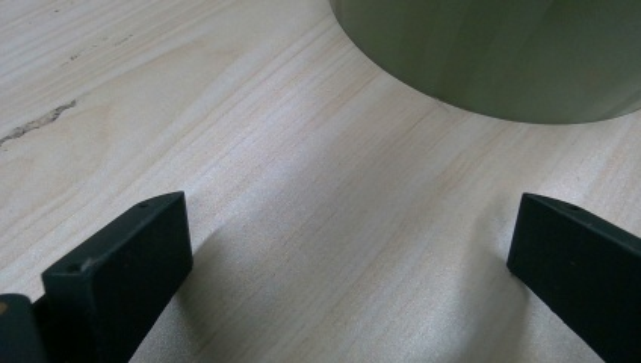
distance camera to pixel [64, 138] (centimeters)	11.6
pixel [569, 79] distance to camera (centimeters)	9.8
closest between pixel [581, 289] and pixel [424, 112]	pixel [581, 289]
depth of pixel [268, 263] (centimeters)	9.7
